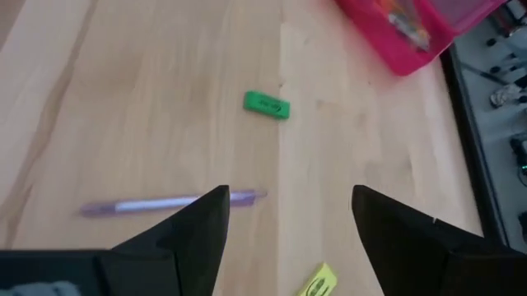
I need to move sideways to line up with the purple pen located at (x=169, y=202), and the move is 8.5 cm to the left.
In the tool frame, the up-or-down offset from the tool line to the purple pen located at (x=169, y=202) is 5.6 cm down.
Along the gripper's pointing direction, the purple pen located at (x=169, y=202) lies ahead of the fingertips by 8.4 cm.
